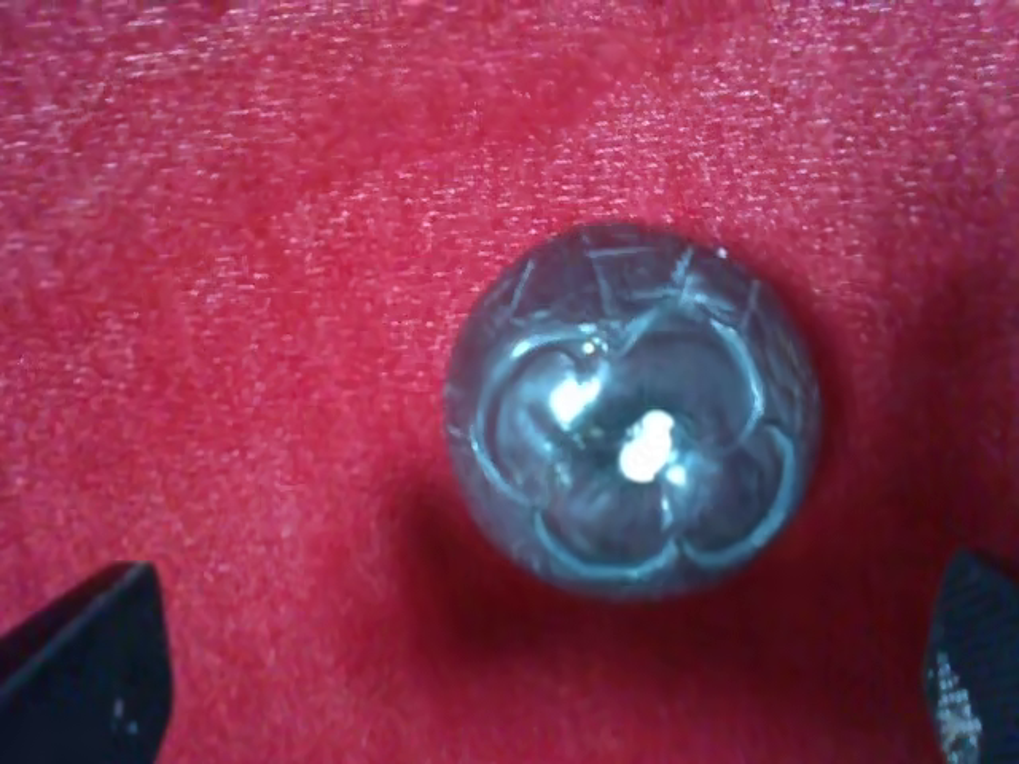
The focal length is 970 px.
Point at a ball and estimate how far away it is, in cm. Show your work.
Pixel: (631, 409)
Opposite edges: (449, 369), (811, 459)
Span in the image = sqrt((811 - 449)^2 + (459 - 369)^2) = 373 px
Real span: about 5.6 cm
Depth = focal length * real span / span in the image = 970 * 5.6 / 373 = 14.6 cm
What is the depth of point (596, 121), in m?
0.18
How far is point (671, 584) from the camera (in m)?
0.14
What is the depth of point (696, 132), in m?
0.18
